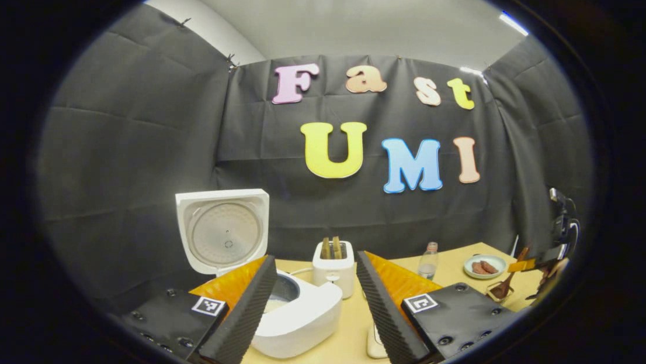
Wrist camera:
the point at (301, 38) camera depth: 83.8 inches
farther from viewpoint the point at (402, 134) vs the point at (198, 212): the point at (402, 134)
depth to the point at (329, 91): 39.3 inches
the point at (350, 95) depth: 38.6 inches
